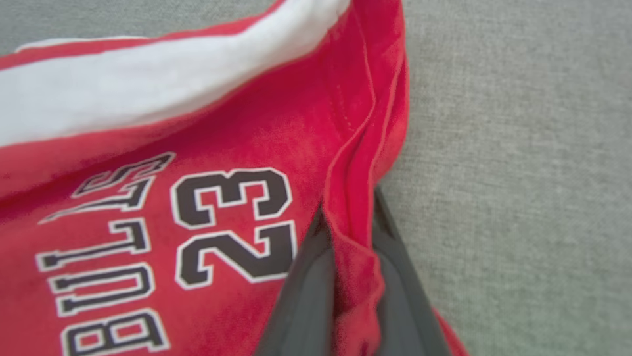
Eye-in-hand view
The distance from the camera to the spot at pixel (564, 308) comes out to 7.4 cm.
From the lens, the spot at pixel (148, 253) is about 8.9 cm away.
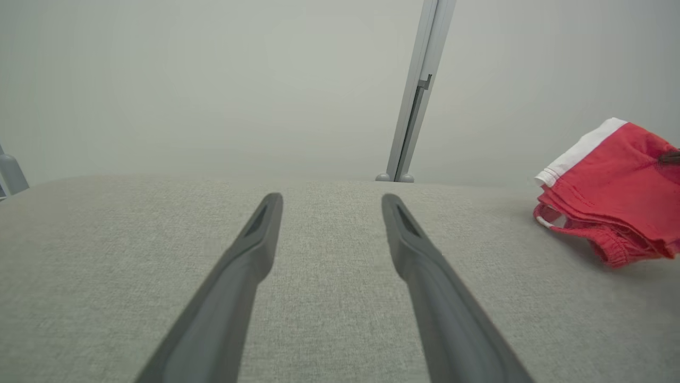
The distance from the camera to the spot at pixel (479, 254) comes out to 26.2 cm.
From the lens, the spot at pixel (121, 177) is about 35.6 cm away.
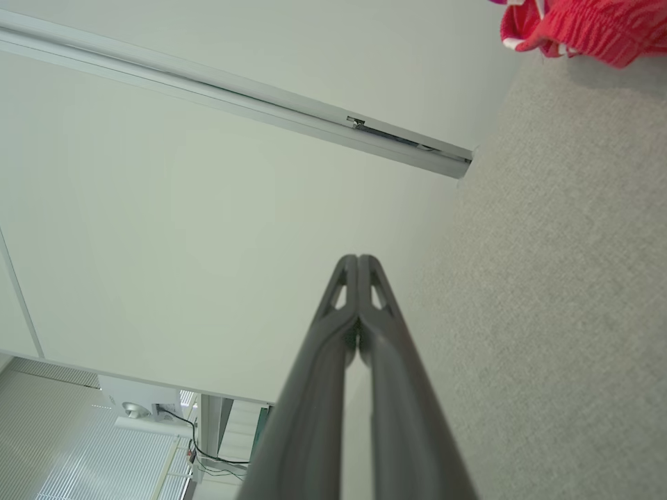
The distance from the camera to the spot at pixel (44, 302) comes out to 102.9 cm.
From the lens, the spot at pixel (640, 419) is about 13.2 cm away.
